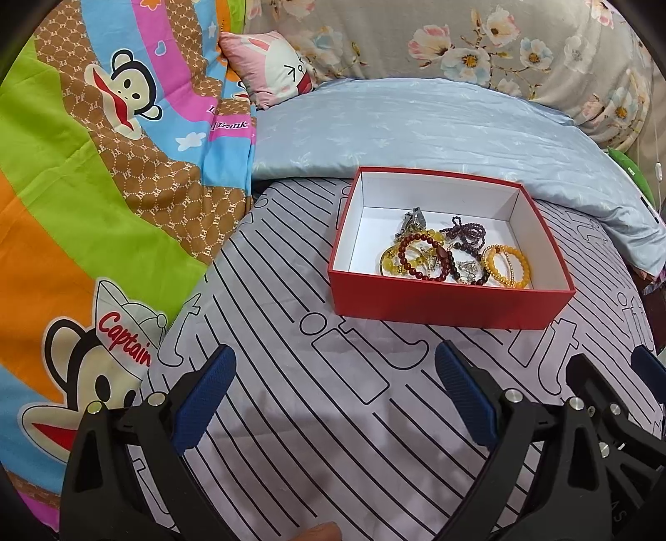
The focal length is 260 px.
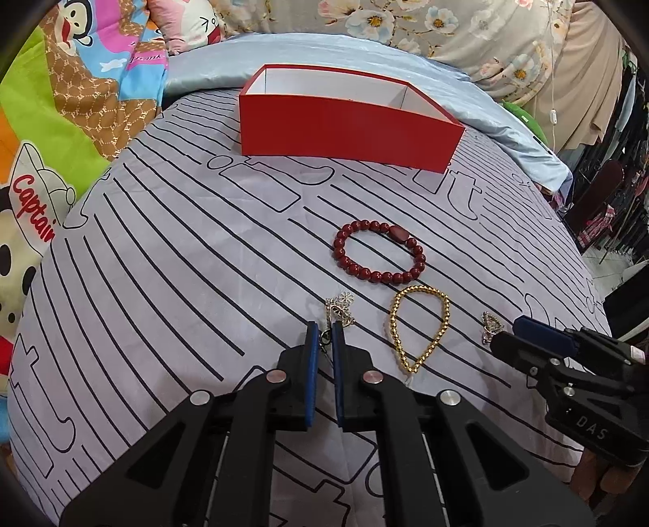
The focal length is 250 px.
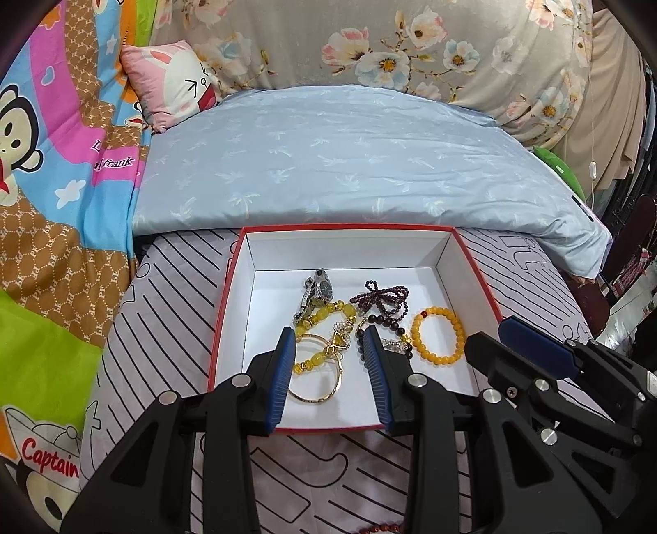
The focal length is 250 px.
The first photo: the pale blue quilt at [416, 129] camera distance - 0.46 metres.
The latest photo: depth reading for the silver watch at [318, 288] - 0.25 metres.
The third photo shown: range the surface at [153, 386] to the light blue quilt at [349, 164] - 0.41 metres.
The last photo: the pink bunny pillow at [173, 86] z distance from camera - 0.51 metres.
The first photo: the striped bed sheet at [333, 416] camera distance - 0.18 metres.
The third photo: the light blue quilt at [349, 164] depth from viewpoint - 0.40 metres.
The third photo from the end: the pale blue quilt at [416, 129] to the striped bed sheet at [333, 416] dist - 0.53 metres.
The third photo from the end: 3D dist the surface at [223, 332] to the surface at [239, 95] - 0.69 metres.
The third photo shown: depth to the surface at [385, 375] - 0.08 metres.
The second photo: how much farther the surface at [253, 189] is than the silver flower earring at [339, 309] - 0.05 metres.
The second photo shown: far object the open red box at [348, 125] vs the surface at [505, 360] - The open red box at [348, 125].
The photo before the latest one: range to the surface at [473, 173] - 0.28 metres.
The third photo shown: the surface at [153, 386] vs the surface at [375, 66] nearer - The surface at [153, 386].
